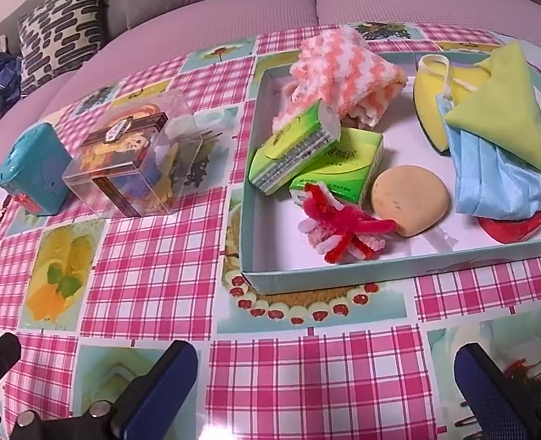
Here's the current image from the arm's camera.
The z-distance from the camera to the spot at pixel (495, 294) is 0.14 meters.
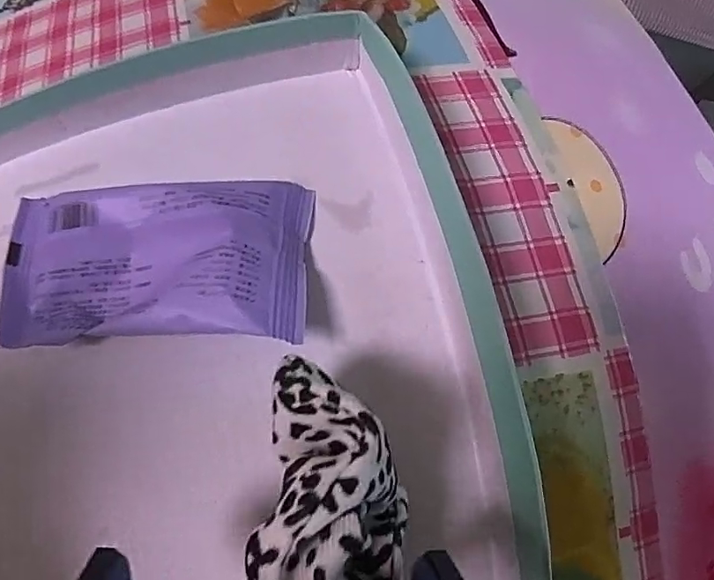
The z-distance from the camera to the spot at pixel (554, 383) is 0.17 meters.
